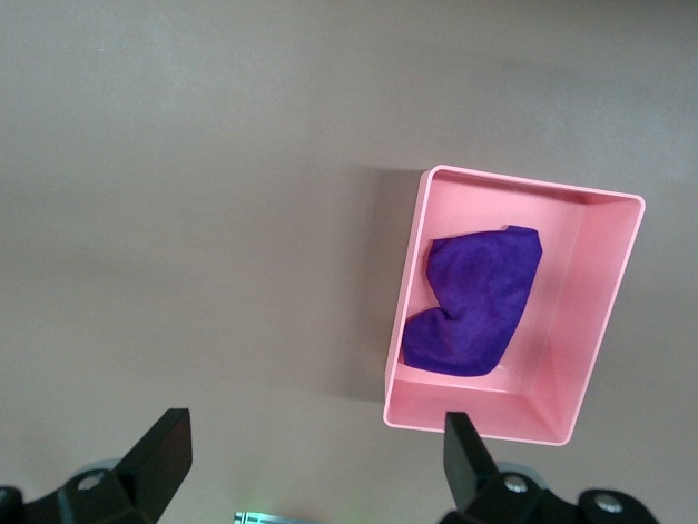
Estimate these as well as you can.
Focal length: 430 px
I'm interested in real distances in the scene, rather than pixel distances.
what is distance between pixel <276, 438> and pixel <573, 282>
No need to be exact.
48 centimetres

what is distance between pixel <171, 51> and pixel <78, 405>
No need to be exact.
52 centimetres

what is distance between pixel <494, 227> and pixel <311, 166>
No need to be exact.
25 centimetres

